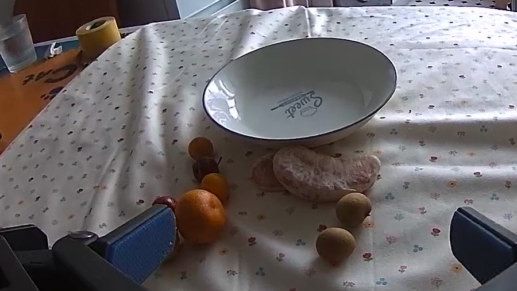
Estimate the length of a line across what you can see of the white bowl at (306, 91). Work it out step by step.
Physical size ≈ 20.0 cm
Edges: (204, 92), (393, 92)
Apparent size = 393 - 204 = 189 px
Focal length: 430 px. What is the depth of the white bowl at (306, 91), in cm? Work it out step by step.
Depth = focal length · physical size / apparent size = 430 · 20.0 / 189 = 45.5 cm
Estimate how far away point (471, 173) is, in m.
0.348
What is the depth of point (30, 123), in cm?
53.0
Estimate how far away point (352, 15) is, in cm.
68.7
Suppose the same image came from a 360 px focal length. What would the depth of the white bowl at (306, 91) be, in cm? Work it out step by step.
Depth = focal length · physical size / apparent size = 360 · 20.0 / 189 = 38.1 cm
